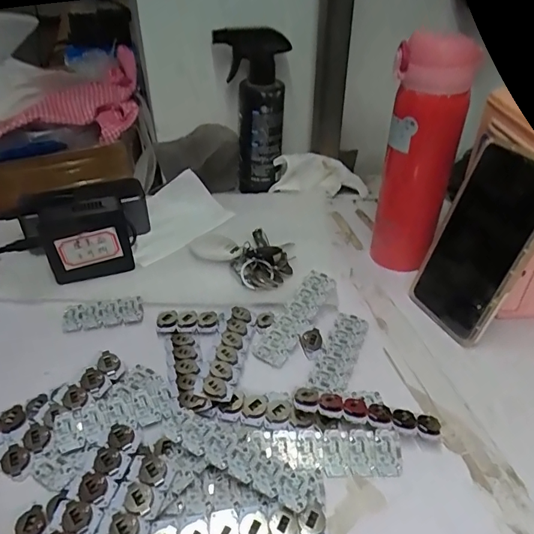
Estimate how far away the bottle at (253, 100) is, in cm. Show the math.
Endpoints: (236, 28), (267, 192)
Real span ≈ 21.1 cm
Span in pixels = √((267 - 236)² + (192 - 28)²) = 167 px
Focal length ≈ 460 px
Distance = focal length · real span / span in pixels = 460 · 21.1 / 167 = 58.1 cm
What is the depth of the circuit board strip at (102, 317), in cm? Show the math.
Endpoints: (62, 320), (143, 308)
Real span ≈ 7.5 cm
Span in pixels = √((143 - 62)² + (320 - 308)²) = 82 px
Distance = focal length · real span / span in pixels = 460 · 7.5 / 82 = 42.1 cm
